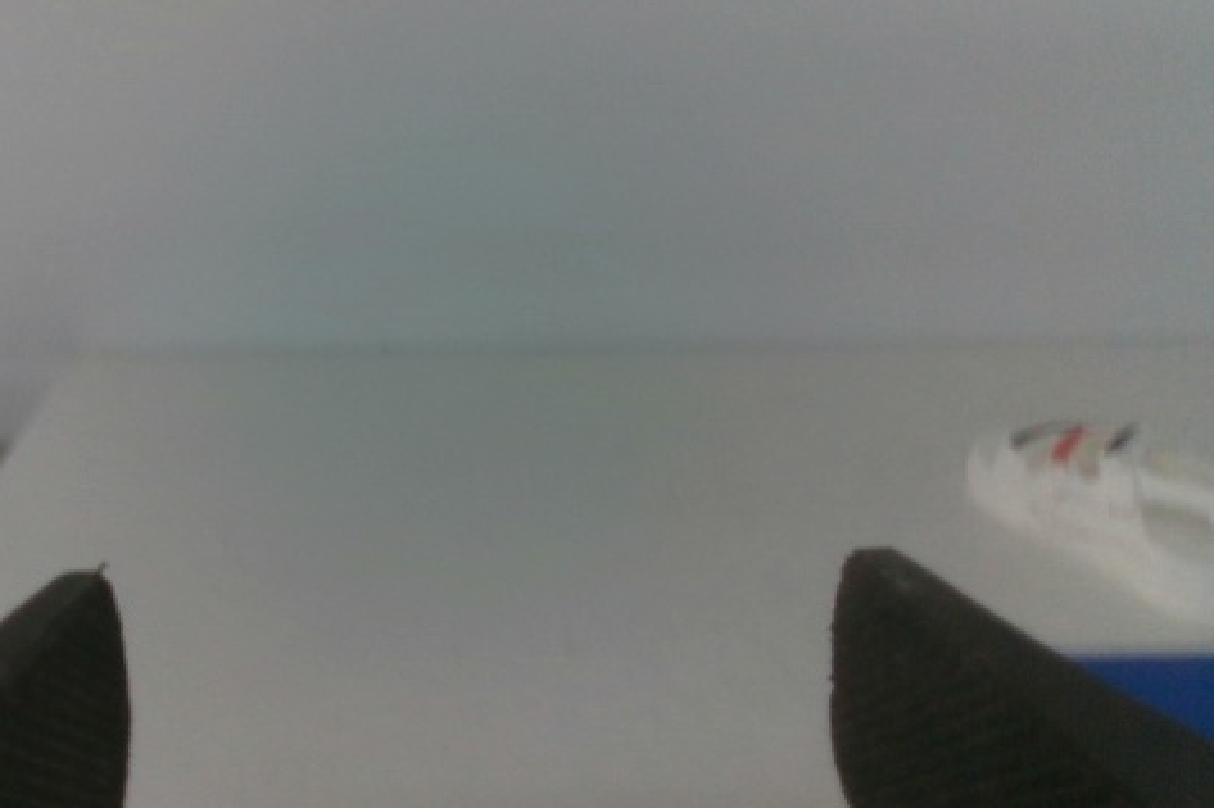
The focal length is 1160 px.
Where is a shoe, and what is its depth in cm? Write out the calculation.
Pixel: (1148, 511)
Endpoints: (1101, 571), (1149, 452)
Apparent size = sqrt((1149 - 1101)^2 + (571 - 452)^2) = 128 px
Physical size ≈ 5.4 cm
Distance from the camera = focal length * physical size / apparent size = 1160 * 5.4 / 128 = 48.9 cm
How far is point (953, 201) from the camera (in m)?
0.609
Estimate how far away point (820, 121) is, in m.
0.590
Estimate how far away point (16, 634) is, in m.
0.099
